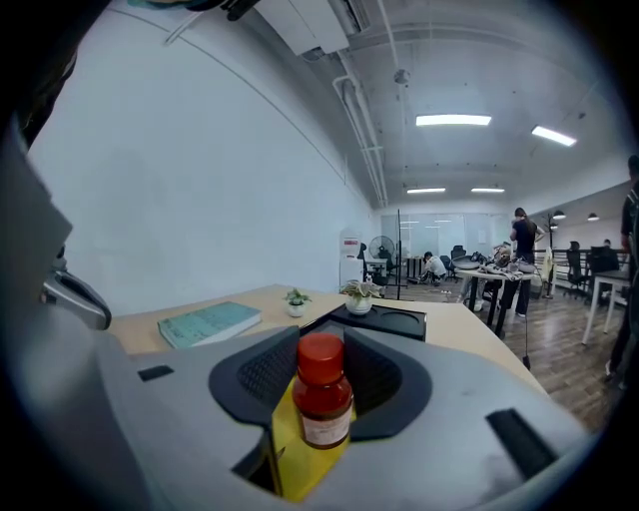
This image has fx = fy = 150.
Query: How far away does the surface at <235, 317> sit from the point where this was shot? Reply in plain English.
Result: The camera sees the surface at <235, 317> at a depth of 37.7 centimetres.
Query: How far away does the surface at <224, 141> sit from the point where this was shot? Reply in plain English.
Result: The camera sees the surface at <224, 141> at a depth of 64.3 centimetres.
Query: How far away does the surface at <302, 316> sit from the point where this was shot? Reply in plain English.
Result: The camera sees the surface at <302, 316> at a depth of 49.2 centimetres.
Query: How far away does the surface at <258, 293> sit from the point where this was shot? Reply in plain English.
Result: The camera sees the surface at <258, 293> at a depth of 73.6 centimetres.
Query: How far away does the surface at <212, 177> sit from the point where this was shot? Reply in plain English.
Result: The camera sees the surface at <212, 177> at a depth of 61.8 centimetres.
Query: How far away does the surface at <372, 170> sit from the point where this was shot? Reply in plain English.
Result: The camera sees the surface at <372, 170> at a depth of 304.9 centimetres.
